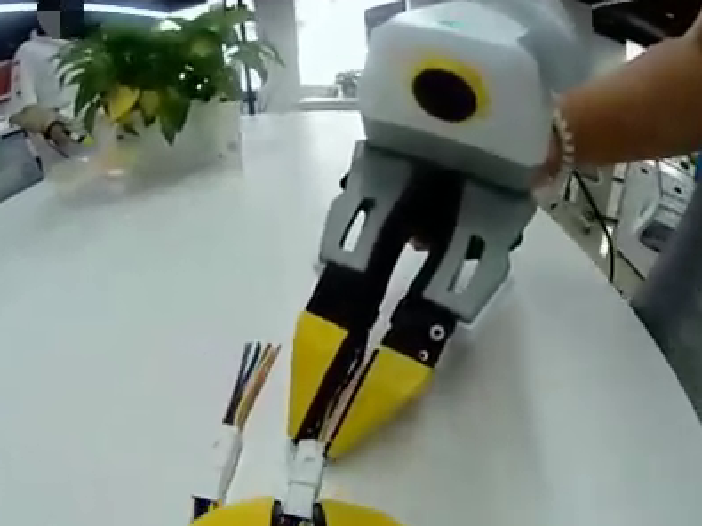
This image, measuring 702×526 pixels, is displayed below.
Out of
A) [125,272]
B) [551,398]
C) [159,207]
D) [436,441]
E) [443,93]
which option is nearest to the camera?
[443,93]

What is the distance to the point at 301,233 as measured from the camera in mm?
333

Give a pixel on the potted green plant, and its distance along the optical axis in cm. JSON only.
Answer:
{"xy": [157, 71], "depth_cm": 47.2}

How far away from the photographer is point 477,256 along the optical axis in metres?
0.150

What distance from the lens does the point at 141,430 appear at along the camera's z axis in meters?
0.137

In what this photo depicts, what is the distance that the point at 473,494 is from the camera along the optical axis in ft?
0.389

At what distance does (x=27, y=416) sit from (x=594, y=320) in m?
0.364

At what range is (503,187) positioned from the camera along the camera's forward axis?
15.0cm

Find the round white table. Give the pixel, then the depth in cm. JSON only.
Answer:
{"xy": [23, 347], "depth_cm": 18.2}

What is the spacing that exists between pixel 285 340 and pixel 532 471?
143 mm

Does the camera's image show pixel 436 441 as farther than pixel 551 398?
No

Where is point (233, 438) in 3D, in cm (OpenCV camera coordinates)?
(-4.5, 6.8, 12.9)

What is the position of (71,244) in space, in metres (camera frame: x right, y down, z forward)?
(-0.312, -0.035, 0.341)

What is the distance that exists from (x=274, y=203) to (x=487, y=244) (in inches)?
12.03

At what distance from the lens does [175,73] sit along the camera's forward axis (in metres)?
0.494

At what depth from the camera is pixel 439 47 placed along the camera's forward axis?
0.108 meters

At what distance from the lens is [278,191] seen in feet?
1.490

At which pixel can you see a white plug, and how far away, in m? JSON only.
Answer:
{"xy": [230, 436], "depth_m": 0.129}

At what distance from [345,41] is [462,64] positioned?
491.3cm
